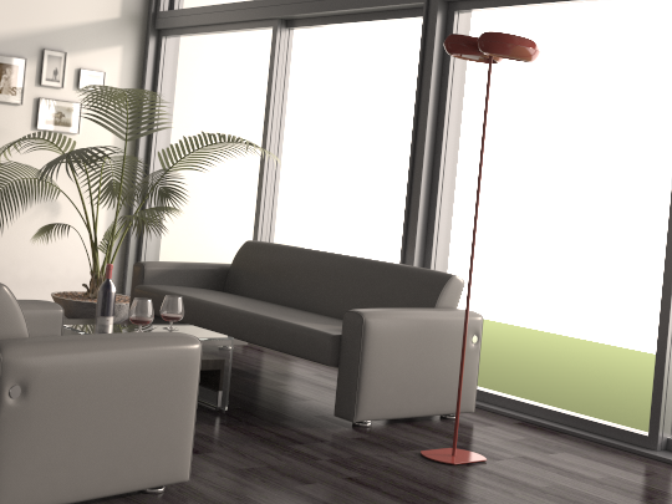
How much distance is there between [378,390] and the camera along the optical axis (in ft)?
17.0

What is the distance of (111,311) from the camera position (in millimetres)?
5317

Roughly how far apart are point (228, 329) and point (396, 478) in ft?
5.57

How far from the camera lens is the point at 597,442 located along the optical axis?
5383 millimetres

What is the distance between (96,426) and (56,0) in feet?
18.0

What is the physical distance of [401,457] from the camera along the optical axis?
468cm

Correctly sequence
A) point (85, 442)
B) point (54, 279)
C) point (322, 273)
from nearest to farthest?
point (85, 442)
point (322, 273)
point (54, 279)

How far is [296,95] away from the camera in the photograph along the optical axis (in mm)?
9808

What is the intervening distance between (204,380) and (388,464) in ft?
3.70

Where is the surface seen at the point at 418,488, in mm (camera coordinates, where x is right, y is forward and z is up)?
(308, 4222, -883)

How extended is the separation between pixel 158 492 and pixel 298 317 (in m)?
1.91

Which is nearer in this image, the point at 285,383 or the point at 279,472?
the point at 279,472

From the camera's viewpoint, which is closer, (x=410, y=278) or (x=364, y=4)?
(x=410, y=278)

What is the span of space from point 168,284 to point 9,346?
3408mm

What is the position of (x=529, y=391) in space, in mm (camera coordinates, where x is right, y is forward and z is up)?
(1141, 6650, -819)

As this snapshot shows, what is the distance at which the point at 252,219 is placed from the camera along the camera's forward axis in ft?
31.6

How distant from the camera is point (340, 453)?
15.2ft

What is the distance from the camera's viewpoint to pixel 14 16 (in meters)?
8.00

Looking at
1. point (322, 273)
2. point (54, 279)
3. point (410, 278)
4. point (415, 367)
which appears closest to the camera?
point (415, 367)

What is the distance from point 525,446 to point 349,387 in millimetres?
847

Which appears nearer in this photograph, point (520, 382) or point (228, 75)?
point (520, 382)

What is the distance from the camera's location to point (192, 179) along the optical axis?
9190mm

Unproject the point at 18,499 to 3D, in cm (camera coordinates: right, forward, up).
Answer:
(-95, 330, -74)
